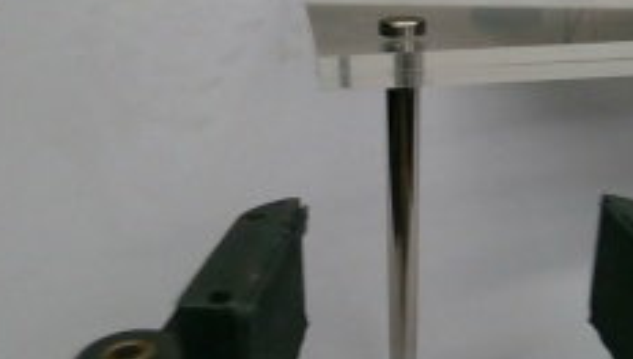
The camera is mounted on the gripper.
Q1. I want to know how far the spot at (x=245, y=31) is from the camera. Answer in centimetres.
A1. 27.5 centimetres.

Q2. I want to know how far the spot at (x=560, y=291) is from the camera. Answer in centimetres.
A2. 16.2 centimetres.

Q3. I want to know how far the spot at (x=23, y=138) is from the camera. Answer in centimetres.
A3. 22.5 centimetres.

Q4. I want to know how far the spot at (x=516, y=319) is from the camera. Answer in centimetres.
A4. 15.6 centimetres.

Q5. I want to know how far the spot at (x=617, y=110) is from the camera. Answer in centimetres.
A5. 22.3 centimetres.

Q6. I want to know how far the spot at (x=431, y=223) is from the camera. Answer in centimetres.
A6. 18.4 centimetres.

